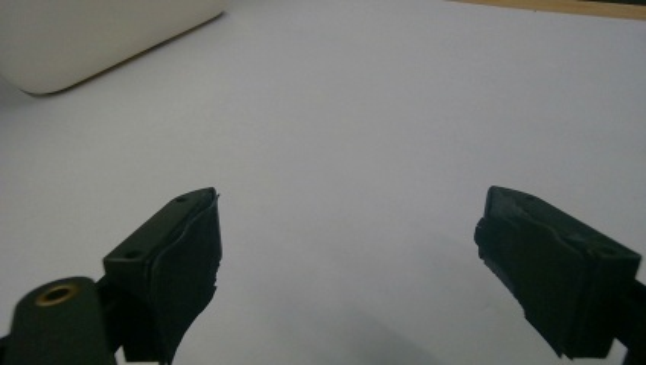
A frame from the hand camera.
From where the picture was taken, point column 319, row 113 is about 24.2 centimetres away.
Relative to the camera, point column 252, row 149 sits at a depth of 22.1 centimetres.
Looking through the camera, point column 497, row 136 is about 20.7 centimetres away.
Point column 556, row 254 has a depth from the camera of 6.9 centimetres.
The depth of point column 67, row 35 is 28.8 centimetres.
Point column 434, row 228 is at a depth of 16.3 centimetres.
Point column 441, row 73 appears at a camera distance of 26.5 centimetres.
Measured in 3D, the distance from point column 319, row 113 to point column 497, row 136 is 11.9 centimetres.
